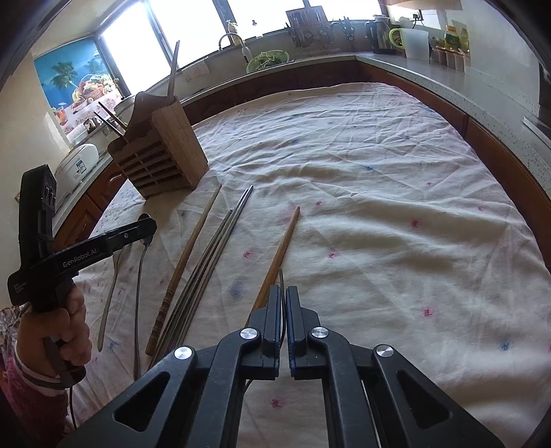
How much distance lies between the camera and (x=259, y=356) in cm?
7.1

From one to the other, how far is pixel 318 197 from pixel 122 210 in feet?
1.360

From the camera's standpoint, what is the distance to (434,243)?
0.461 feet

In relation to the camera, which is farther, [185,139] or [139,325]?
[185,139]

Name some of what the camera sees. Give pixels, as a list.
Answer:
- sink faucet (246, 52)

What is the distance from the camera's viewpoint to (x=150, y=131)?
0.227m

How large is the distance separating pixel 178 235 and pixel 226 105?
46.60 inches

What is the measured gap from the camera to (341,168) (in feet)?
0.760

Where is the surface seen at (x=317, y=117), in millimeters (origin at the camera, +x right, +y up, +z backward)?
(70, 225, -352)

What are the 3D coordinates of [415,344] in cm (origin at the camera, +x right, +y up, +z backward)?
(8.8, -7.0, -10.4)

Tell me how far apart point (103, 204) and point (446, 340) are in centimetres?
135.3

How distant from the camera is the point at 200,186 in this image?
30.2 centimetres

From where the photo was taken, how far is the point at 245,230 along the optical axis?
0.214 meters

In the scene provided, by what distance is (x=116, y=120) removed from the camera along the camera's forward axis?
262 millimetres

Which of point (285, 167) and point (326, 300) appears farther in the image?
point (285, 167)

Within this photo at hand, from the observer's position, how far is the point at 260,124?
1.323 feet

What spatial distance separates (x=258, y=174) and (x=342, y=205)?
0.420 feet
